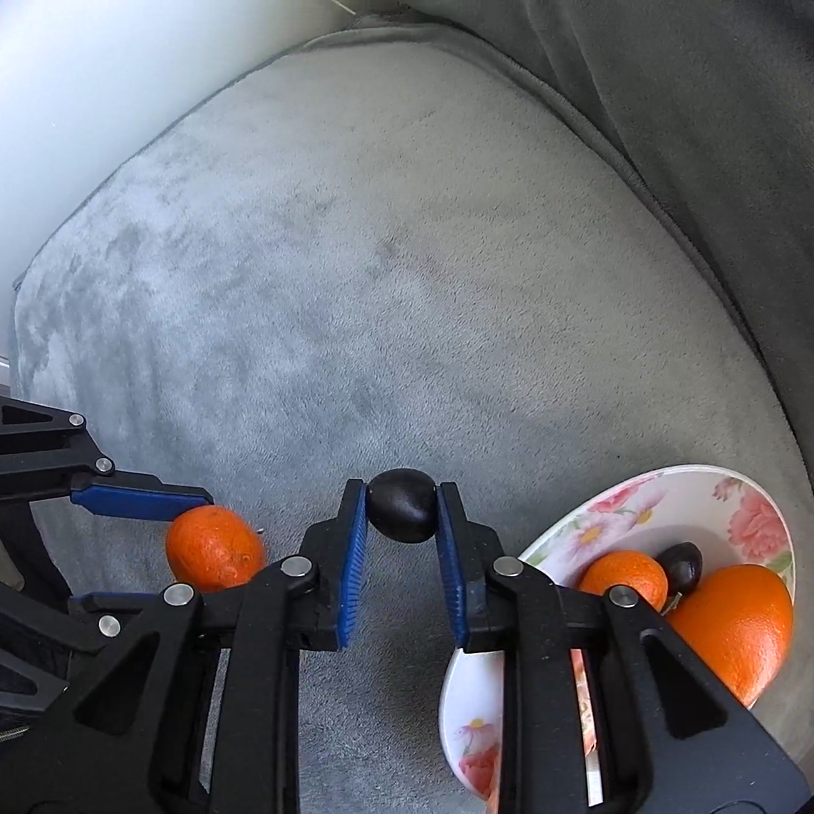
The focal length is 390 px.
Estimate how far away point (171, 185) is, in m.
0.21
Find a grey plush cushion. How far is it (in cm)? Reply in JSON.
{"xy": [394, 314], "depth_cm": 17.0}
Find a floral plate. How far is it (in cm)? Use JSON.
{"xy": [676, 495], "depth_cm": 11.6}
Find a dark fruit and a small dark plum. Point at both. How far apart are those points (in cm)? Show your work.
Dark fruit: at (684, 564), depth ≈ 11.0 cm
Small dark plum: at (402, 504), depth ≈ 11.0 cm
Offset across the image ≈ 11.8 cm
Depth offset = 11.0 - 11.0 = 0.0 cm
Distance = sqrt(offset across the image^2 + depth offset^2) = sqrt(11.8^2 + 0.0^2) = 11.8 cm
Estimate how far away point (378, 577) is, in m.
0.15
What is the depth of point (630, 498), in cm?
11.6
